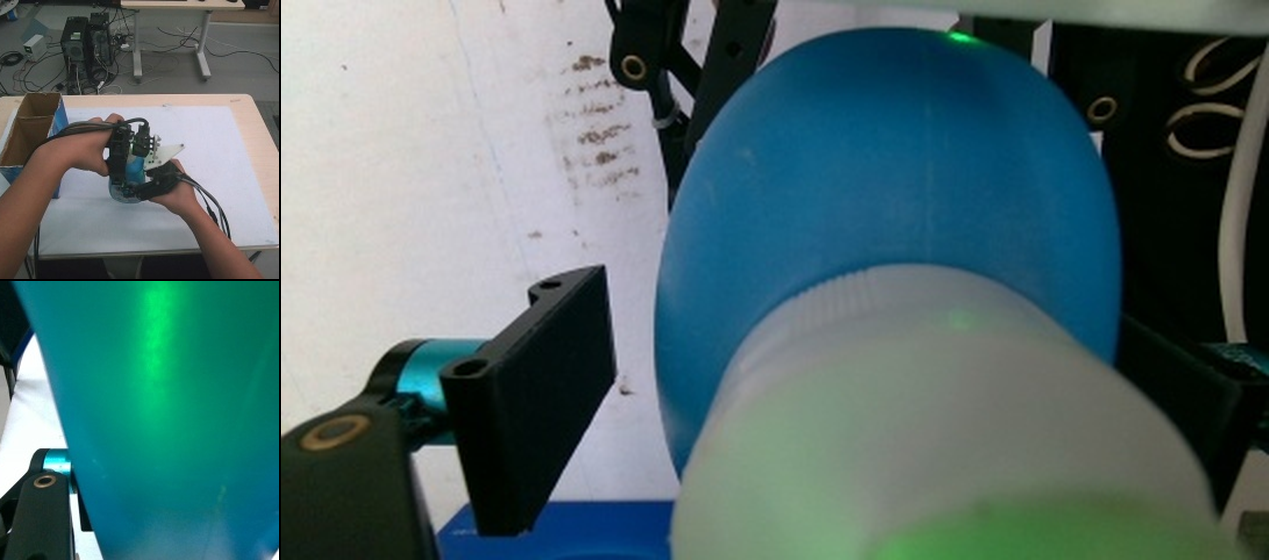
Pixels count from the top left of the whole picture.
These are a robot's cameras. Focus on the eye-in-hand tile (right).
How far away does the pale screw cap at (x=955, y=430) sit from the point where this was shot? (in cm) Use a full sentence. Relative to the camera, the pale screw cap at (x=955, y=430) sits at a depth of 4.7cm.
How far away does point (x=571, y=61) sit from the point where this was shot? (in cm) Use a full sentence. Relative to the camera, point (x=571, y=61) sits at a depth of 24.5cm.
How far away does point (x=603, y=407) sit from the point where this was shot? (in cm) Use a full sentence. Relative to the camera, point (x=603, y=407) sits at a depth of 29.9cm.
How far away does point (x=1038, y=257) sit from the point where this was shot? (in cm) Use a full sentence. Relative to the camera, point (x=1038, y=257) sits at a depth of 7.0cm.
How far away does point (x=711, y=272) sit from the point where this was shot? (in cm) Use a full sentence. Relative to the camera, point (x=711, y=272) sits at a depth of 7.7cm.
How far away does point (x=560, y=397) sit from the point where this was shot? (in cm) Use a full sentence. Relative to the camera, point (x=560, y=397) sits at a depth of 9.1cm.
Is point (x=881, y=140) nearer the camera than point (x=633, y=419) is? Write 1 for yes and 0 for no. 1
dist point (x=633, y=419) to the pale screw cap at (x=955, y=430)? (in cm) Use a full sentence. The distance of point (x=633, y=419) from the pale screw cap at (x=955, y=430) is about 28.0cm.
